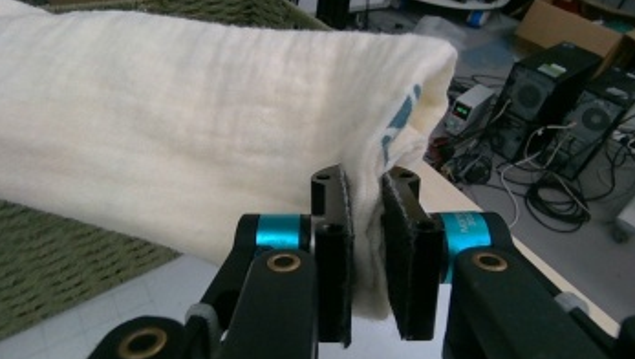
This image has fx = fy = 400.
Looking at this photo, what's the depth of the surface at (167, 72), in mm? 152 mm
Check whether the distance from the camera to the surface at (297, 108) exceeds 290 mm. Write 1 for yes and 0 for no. 0
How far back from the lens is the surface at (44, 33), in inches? 6.4 in
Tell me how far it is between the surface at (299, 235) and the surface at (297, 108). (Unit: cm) 6.7 cm
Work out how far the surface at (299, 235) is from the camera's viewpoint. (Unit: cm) 8.3 cm
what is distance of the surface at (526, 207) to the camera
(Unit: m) 1.390 m
